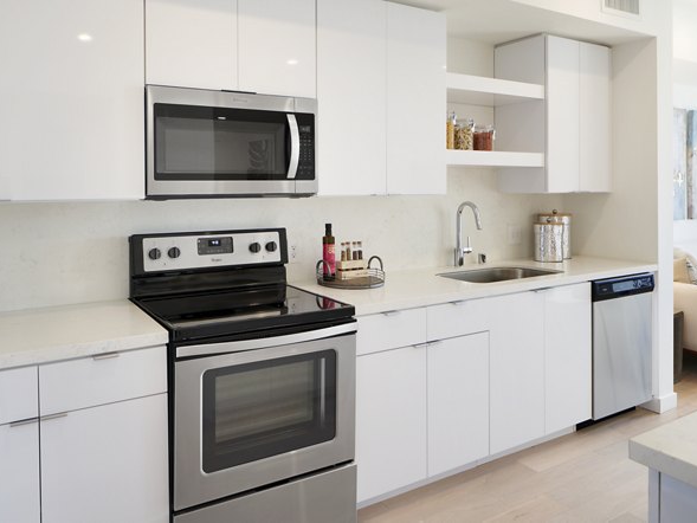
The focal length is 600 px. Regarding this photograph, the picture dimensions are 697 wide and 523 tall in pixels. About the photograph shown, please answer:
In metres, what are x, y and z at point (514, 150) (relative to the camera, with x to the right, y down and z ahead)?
(1.00, -0.67, 3.61)

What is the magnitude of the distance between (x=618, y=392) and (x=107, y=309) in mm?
2759

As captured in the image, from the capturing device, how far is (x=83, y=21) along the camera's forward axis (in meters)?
2.00

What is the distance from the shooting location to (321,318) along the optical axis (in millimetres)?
2201

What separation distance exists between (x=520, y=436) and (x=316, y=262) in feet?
4.35

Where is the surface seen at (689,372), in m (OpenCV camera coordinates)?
(2.51, 0.82, 4.43)

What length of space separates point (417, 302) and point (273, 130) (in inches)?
36.0

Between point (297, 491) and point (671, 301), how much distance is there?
8.94 feet

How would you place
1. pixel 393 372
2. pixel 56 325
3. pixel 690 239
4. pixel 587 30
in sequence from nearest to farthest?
1. pixel 56 325
2. pixel 393 372
3. pixel 587 30
4. pixel 690 239

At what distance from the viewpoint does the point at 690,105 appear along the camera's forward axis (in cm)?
578

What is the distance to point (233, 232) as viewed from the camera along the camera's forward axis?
8.64ft

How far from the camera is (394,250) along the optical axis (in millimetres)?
3266

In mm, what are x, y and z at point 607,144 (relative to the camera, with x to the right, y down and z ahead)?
(1620, -729, 3755)

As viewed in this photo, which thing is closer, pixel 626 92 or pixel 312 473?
pixel 312 473

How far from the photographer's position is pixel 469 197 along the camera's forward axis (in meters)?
3.58

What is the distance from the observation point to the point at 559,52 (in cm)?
345

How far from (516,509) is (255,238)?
5.35 feet

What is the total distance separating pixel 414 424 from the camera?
256 cm

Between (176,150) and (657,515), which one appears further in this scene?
(176,150)

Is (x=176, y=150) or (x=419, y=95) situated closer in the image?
(x=176, y=150)

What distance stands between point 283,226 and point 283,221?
23mm

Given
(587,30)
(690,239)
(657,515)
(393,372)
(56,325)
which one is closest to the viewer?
(657,515)

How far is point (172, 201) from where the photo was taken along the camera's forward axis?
2.57m
